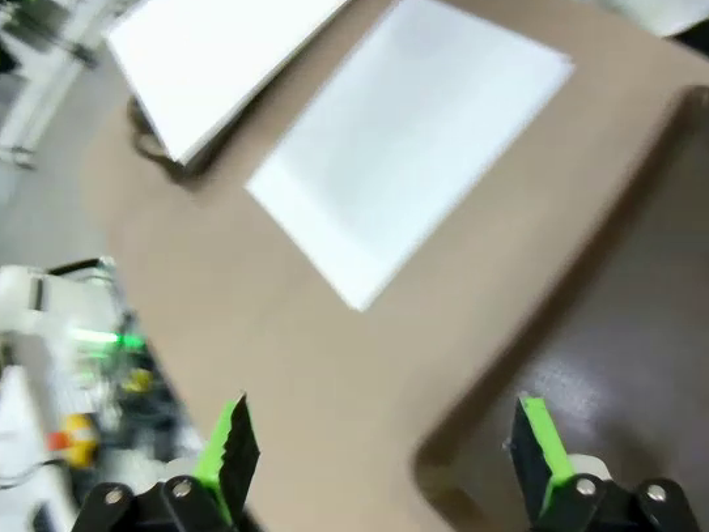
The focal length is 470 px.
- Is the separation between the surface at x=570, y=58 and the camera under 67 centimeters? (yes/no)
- Yes.
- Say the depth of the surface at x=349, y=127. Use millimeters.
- 475 millimeters.
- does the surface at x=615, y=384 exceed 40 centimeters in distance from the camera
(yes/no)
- No.
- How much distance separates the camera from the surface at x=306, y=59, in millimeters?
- 539 millimeters.
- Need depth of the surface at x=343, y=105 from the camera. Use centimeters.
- 48.7 centimeters.
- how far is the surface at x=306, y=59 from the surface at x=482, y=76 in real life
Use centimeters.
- 23.1 centimeters.
